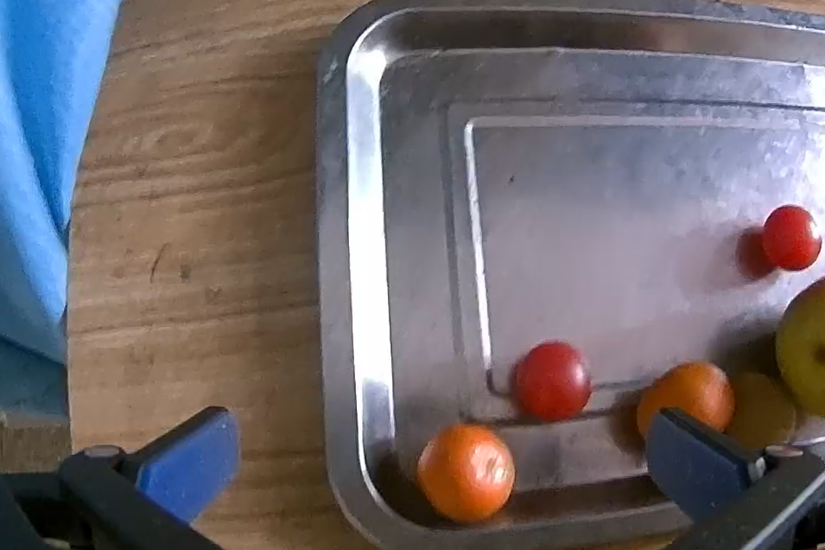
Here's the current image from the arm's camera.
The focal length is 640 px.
**Question:** Would the small red tomato at pixel (549, 378) mostly fit inside a crop of the image's right half?
**Answer:** Yes

**Question:** Does a rightward nudge carry the small red tomato at pixel (549, 378) toward the centre or away from the centre of the image?
**Answer:** Away from the centre

